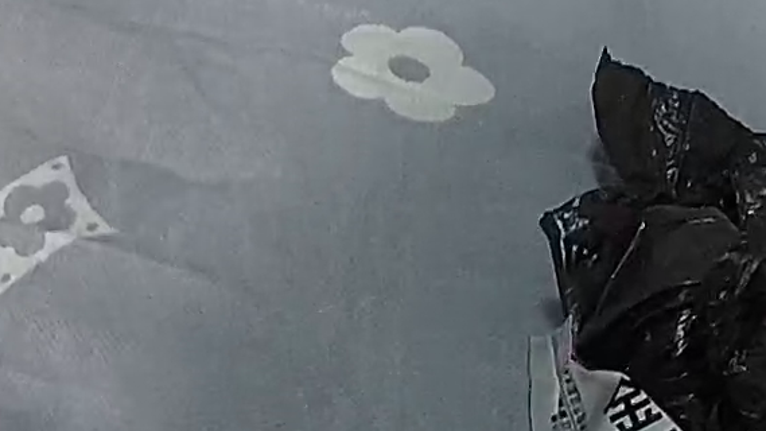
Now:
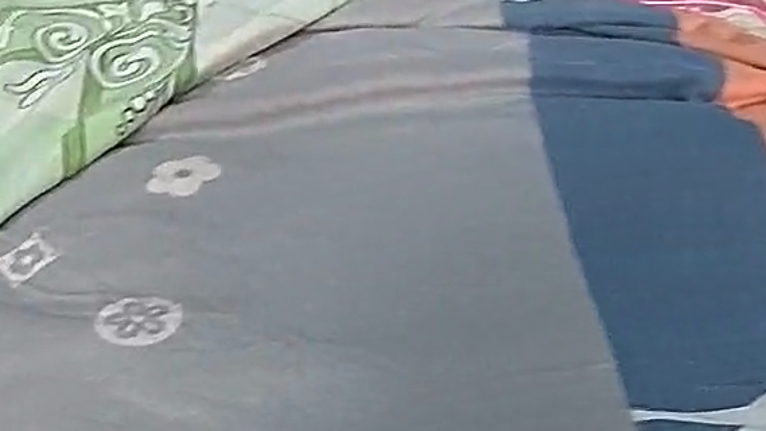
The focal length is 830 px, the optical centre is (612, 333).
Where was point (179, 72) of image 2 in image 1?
out of view
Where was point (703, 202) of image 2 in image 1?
out of view
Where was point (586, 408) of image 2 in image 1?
out of view
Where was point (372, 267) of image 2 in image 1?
out of view
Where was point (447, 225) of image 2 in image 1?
out of view
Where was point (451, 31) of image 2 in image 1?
out of view
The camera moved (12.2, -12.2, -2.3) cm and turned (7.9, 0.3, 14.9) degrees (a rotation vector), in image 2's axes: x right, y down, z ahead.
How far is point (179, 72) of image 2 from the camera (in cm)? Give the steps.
Match in image 1: out of view, so can't triangulate
Estimated depth ≈ 51.3 cm
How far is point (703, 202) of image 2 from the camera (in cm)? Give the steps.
Match in image 1: out of view, so can't triangulate
Estimated depth ≈ 44.8 cm
